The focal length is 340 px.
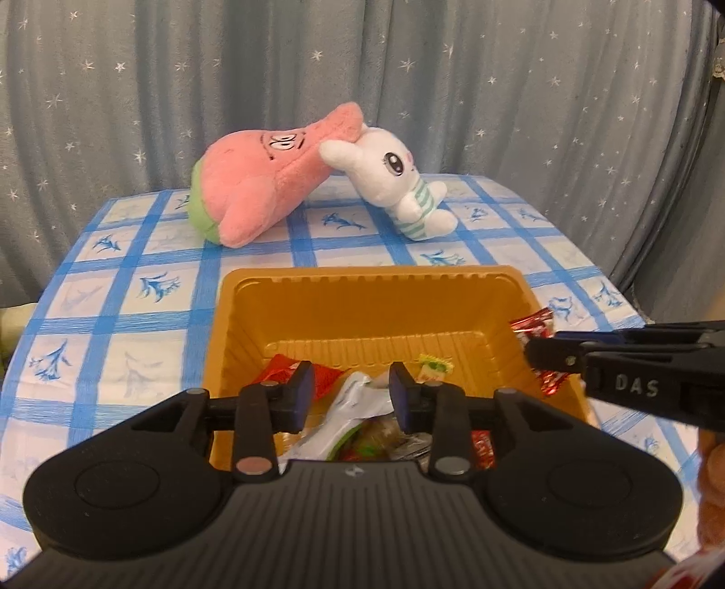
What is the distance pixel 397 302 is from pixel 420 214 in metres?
0.148

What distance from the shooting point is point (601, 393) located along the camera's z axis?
4.33 inches

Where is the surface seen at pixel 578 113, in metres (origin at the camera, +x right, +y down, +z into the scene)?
(0.624, -0.480, 0.694)

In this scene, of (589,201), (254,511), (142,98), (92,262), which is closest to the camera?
(254,511)

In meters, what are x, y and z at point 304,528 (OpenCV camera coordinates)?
(-0.008, 0.039, 0.044)

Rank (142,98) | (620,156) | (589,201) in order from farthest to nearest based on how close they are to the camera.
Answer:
1. (589,201)
2. (620,156)
3. (142,98)

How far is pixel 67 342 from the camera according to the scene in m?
0.261

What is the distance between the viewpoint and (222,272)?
1.210 ft

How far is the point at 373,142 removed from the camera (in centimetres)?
36.5

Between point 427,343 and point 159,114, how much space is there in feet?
1.871

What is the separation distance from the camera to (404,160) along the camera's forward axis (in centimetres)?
37.6

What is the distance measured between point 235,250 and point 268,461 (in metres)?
0.372

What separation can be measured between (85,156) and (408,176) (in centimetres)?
59.4

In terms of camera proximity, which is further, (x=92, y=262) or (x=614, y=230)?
(x=614, y=230)

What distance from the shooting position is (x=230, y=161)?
1.141 feet

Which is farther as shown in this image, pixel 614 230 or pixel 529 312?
pixel 614 230

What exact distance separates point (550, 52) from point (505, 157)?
0.296m

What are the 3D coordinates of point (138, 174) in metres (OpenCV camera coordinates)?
(-0.399, -0.208, 0.511)

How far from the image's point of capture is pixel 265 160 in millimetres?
359

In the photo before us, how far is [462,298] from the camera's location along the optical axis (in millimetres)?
302

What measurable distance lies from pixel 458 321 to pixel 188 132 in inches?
21.19

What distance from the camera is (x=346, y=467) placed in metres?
0.060

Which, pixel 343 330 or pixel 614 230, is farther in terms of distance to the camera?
pixel 614 230
